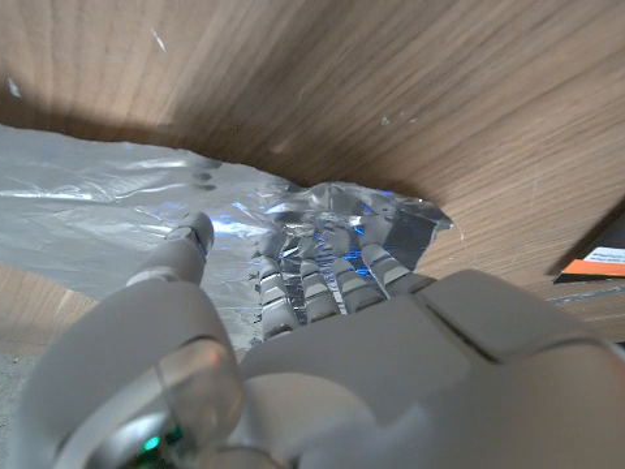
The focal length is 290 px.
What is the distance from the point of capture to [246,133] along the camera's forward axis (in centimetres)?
13.4

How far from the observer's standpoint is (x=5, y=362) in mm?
738

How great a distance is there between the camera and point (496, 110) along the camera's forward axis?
12.9cm

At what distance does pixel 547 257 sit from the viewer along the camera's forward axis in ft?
0.694
